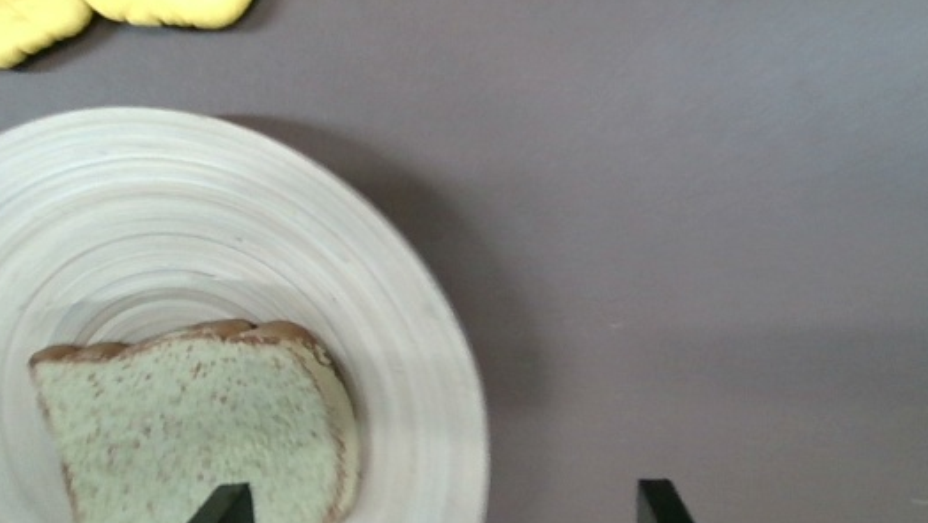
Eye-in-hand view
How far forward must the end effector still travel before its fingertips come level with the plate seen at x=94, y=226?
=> Roughly 14.2 centimetres.
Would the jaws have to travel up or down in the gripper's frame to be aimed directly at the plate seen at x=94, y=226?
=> Up.
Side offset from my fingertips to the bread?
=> 12.8 centimetres left.
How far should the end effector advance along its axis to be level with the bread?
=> Roughly 13.9 centimetres.
